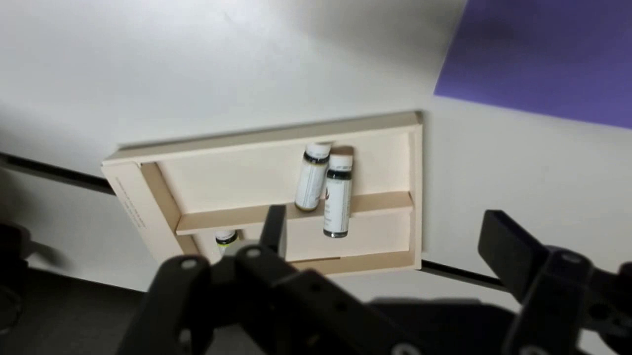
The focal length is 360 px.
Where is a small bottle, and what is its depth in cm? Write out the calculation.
Pixel: (317, 149)
Endpoints: (300, 174), (324, 178)
Size in the image = √((324 − 300)² + (178 − 174)²) = 24 px
Physical size ≈ 2.2 cm
Depth = focal length × physical size ÷ size in the image = 360 × 2.2 ÷ 24 = 33.0 cm
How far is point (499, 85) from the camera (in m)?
0.306
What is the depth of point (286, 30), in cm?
28.1
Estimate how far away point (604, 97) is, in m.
0.311
